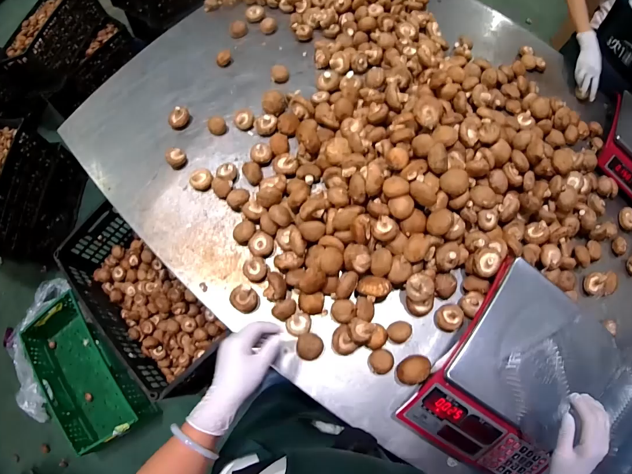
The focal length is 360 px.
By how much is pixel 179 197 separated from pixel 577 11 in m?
1.200

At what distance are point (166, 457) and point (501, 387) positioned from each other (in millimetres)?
456

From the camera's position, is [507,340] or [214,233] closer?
[507,340]

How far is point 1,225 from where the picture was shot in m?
1.015

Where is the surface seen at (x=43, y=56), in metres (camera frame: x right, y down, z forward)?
(-1.255, -0.782, 1.116)

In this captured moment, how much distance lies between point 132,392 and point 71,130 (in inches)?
38.60

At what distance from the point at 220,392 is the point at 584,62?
3.641 ft

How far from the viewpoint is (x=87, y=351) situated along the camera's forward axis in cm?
136.0

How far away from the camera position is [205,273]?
0.612 metres

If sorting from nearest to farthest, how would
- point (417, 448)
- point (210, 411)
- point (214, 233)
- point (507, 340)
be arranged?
point (210, 411) → point (507, 340) → point (417, 448) → point (214, 233)

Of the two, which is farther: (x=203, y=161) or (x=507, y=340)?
(x=203, y=161)

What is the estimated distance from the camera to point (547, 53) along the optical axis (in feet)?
2.620

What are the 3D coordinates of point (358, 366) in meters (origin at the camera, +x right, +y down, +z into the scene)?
(0.070, 0.216, 0.564)

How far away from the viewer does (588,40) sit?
0.665m

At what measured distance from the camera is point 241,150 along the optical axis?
27.08 inches

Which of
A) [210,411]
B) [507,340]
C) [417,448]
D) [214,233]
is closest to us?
[210,411]

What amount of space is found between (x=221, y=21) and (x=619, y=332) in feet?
4.191

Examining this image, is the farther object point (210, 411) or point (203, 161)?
point (203, 161)

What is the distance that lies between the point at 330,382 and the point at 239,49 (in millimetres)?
768

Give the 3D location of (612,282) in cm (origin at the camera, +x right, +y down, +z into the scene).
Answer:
(61.6, 11.4, 55.2)

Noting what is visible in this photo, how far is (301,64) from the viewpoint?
755mm

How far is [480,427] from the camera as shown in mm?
453

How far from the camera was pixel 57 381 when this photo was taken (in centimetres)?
122.5
